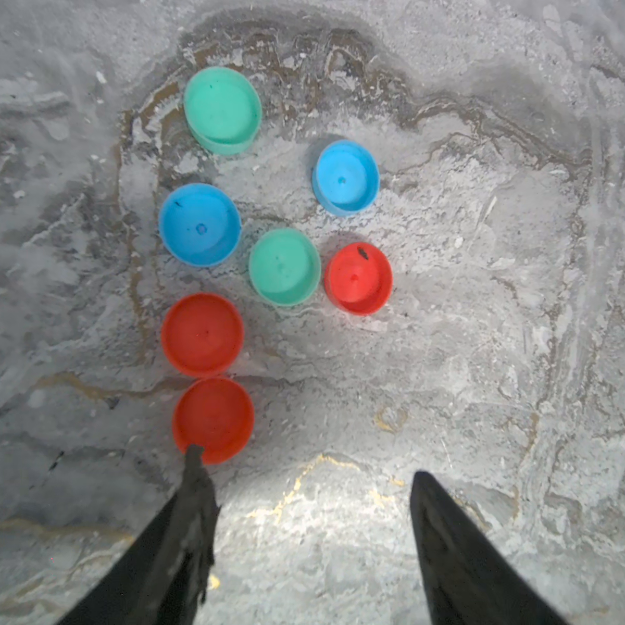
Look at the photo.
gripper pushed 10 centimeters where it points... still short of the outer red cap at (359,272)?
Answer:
No.
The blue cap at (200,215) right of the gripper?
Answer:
No.
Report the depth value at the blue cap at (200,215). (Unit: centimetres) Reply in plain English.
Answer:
From where the picture was taken, the blue cap at (200,215) is about 12.3 centimeters away.
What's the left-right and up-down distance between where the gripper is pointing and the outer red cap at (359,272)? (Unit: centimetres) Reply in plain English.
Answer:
The planar move that aligns the end effector with the outer red cap at (359,272) is 1.9 centimeters to the right and 3.2 centimeters up.
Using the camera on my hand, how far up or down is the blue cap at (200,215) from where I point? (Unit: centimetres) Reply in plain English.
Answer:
In the gripper frame, the vertical correction needed to align with the blue cap at (200,215) is 5.5 centimeters up.
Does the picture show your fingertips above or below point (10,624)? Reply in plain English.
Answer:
The fingertips appear above point (10,624) in the picture.
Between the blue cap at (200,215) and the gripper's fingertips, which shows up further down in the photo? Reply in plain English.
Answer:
In the photo, the gripper's fingertips appear further down.
